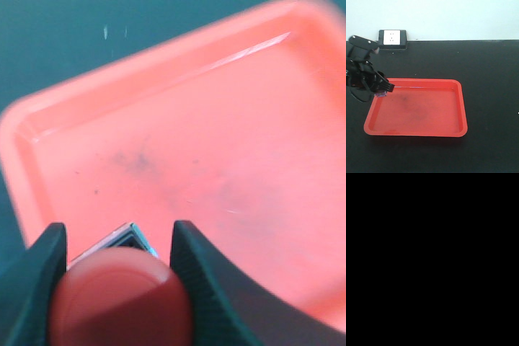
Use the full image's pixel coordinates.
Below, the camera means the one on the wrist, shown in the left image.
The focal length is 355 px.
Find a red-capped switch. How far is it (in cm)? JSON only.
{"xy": [122, 297], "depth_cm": 8.9}
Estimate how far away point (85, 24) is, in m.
0.381
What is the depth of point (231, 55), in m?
0.352
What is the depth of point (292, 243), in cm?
28.3
